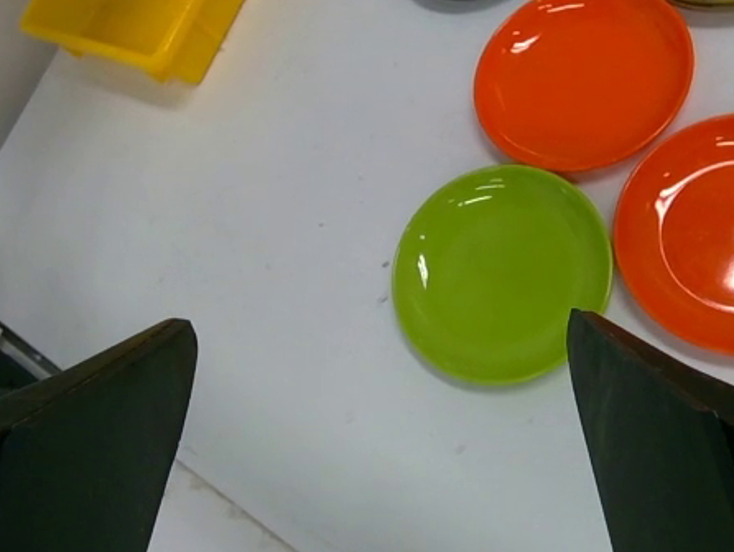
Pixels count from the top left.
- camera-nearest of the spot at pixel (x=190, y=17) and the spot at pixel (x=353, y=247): The spot at pixel (x=353, y=247)
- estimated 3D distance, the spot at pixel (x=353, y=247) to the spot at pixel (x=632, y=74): 236 mm
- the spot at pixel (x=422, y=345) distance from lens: 445 mm
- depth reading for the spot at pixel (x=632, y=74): 429 mm
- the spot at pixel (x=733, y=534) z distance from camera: 74 mm
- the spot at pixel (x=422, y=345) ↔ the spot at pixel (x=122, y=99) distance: 439 mm
